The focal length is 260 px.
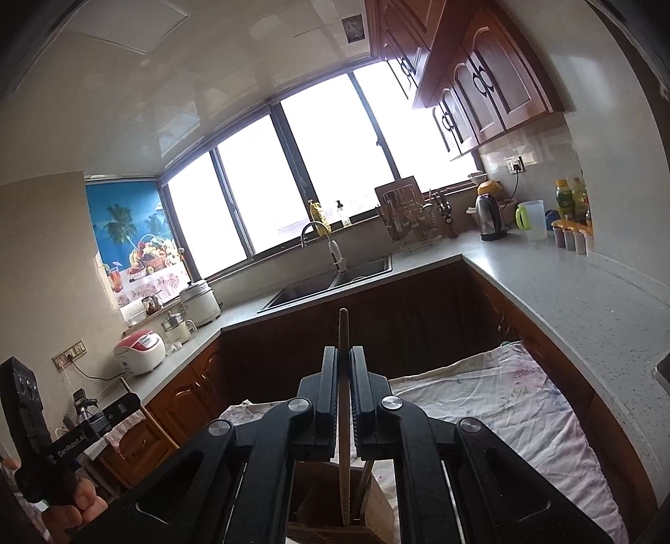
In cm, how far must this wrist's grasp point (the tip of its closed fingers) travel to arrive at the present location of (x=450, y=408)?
40.3

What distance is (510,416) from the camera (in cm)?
32.6

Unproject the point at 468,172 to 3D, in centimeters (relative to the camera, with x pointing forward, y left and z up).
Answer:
(158.4, -93.8, 84.0)

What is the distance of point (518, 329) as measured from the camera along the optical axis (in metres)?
0.617

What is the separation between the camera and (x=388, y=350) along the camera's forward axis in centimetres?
131.9

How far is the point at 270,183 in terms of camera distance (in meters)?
1.898

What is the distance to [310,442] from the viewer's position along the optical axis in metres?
0.065

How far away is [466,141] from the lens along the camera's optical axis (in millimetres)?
1085

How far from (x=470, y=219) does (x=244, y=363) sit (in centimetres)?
169.2

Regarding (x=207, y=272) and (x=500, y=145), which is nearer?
(x=500, y=145)

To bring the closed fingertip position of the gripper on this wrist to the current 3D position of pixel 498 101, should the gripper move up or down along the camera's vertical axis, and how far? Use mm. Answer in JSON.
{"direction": "up", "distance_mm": 695}

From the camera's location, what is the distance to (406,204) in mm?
1432

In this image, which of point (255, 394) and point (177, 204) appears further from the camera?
point (177, 204)

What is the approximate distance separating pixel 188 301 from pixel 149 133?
1.310 m

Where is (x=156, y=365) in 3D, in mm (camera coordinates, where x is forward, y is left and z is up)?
(1123, 1028, -441)

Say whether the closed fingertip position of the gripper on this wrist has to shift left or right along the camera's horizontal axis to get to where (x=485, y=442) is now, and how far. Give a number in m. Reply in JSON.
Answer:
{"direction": "right", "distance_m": 0.039}

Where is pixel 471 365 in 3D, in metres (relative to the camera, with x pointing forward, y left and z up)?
(0.477, -0.276, -0.166)

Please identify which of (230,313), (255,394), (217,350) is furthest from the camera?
(230,313)

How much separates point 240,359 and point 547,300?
1.581 m

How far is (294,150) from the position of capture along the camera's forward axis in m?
1.770

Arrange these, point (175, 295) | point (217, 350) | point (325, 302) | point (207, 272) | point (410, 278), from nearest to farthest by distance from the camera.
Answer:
1. point (410, 278)
2. point (325, 302)
3. point (217, 350)
4. point (175, 295)
5. point (207, 272)

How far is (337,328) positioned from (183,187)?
200.6cm

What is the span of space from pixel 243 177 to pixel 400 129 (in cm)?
132.0

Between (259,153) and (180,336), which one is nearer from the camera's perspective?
(180,336)

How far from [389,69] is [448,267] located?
1.463m

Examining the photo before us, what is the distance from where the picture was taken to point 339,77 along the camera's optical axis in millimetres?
1530

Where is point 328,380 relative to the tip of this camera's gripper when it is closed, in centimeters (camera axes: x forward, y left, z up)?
(-3.8, 0.6, 0.2)
